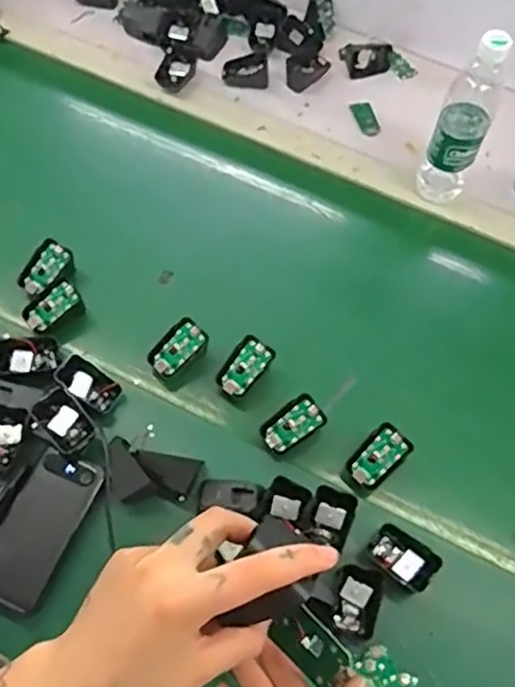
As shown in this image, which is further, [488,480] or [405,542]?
[488,480]

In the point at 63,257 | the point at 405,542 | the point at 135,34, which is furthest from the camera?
the point at 135,34

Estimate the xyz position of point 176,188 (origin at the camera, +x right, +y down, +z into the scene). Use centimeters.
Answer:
(-11.5, -22.0, 95.0)

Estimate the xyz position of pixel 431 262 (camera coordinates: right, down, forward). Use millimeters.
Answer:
(254, -118, 966)

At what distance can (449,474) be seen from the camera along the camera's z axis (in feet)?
3.322

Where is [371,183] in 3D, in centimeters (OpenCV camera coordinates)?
(15.8, -22.1, 91.9)

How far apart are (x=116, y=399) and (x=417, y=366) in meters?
0.505

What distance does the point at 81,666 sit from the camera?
1.079ft

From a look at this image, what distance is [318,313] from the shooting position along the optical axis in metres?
1.053

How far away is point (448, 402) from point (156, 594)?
0.775 m

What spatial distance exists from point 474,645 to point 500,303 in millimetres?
485

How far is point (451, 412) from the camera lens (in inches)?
39.97

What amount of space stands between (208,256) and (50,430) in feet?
1.332

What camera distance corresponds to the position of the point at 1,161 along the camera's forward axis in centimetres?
101.1

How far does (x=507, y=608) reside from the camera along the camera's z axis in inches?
25.85

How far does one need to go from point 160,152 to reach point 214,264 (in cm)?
17.8

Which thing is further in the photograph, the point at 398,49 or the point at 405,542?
the point at 398,49

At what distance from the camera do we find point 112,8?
41.74 inches

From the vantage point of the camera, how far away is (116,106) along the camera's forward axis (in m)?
0.990

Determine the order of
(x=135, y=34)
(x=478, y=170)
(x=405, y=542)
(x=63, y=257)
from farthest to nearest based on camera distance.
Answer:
(x=135, y=34)
(x=478, y=170)
(x=63, y=257)
(x=405, y=542)

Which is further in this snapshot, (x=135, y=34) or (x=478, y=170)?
(x=135, y=34)

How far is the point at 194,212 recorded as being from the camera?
3.161 ft

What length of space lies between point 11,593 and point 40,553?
4.6 centimetres
